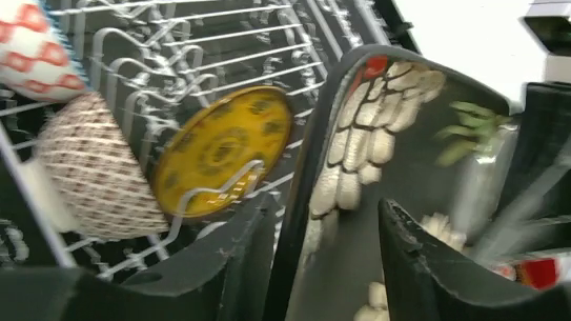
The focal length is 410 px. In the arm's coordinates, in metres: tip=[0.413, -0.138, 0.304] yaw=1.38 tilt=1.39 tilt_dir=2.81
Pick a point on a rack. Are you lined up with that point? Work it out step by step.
Rack: at (179, 16)
Spot straight below the gripper: (131, 296)
Offset right in the image: about -0.021 m, ignoring height (the point only appears right of the landing spot because of the viewpoint)
Offset up in the image: about 0.308 m
Image right, in the arm's axes = (cos(yaw), sin(yaw)) = (cos(1.38), sin(1.38)) = (0.190, 0.982)
Image up, in the arm's axes = (-sin(yaw), cos(yaw)) = (-0.982, 0.190)
Move = offset right * image right + offset up * image up = -0.021 * (0.190, 0.982) + 0.308 * (-0.982, 0.190) = (-0.306, 0.038) m
Target = tip + move = (0.413, -0.138) + (-0.306, 0.038) = (0.107, -0.100) m
Distance to move = sqrt((-0.306)^2 + 0.038^2) = 0.308 m
Lined up (within 0.02 m)? 0.308 >= 0.02, so no
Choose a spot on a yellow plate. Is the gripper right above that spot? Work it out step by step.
Yellow plate: at (244, 128)
Spot straight below the gripper: (131, 296)
Offset right in the image: about 0.042 m
Offset up in the image: about 0.137 m
Image right, in the arm's axes = (cos(yaw), sin(yaw)) = (cos(1.38), sin(1.38)) = (0.190, 0.982)
Image up, in the arm's axes = (-sin(yaw), cos(yaw)) = (-0.982, 0.190)
Move = offset right * image right + offset up * image up = 0.042 * (0.190, 0.982) + 0.137 * (-0.982, 0.190) = (-0.127, 0.067) m
Target = tip + move = (0.413, -0.138) + (-0.127, 0.067) = (0.286, -0.071) m
Distance to move = sqrt((-0.127)^2 + 0.067^2) = 0.144 m
Lined up (within 0.02 m)? 0.144 >= 0.02, so no
